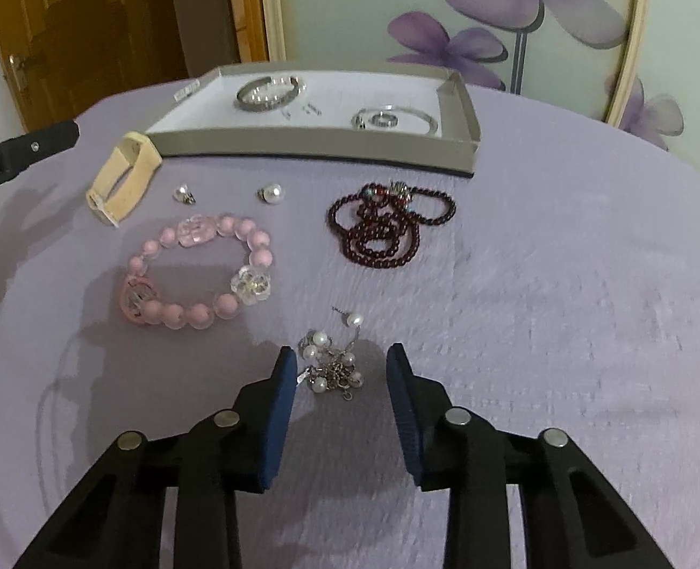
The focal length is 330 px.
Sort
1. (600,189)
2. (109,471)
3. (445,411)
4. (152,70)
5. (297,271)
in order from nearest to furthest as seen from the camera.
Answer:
(109,471)
(445,411)
(297,271)
(600,189)
(152,70)

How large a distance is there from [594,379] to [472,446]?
0.103 metres

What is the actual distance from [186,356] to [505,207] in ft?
0.655

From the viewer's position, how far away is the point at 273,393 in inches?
3.48

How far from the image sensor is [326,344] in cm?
13.6

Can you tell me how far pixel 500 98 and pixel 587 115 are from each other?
1.619 ft

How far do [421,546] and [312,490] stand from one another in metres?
0.045

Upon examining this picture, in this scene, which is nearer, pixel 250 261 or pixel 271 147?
pixel 250 261

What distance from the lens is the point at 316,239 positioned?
0.577ft

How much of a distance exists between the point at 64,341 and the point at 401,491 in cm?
18.6

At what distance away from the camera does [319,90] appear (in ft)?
1.032

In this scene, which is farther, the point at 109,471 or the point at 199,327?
the point at 199,327

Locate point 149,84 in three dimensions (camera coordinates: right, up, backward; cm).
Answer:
(-100.5, 99.8, -121.5)

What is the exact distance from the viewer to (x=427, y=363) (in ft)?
0.430

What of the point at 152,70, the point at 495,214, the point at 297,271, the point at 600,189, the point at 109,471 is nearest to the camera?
the point at 109,471

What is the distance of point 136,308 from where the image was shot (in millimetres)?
140

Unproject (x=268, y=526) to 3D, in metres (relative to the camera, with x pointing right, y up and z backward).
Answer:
(-0.028, -0.086, -0.092)

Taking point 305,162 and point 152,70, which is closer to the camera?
point 305,162

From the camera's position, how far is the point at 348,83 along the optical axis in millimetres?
325

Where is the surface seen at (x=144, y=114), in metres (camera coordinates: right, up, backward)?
(-0.264, 0.216, -0.325)

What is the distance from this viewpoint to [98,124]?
0.338 metres

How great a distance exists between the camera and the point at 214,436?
0.225 feet

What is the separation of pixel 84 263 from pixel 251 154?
14.9 centimetres
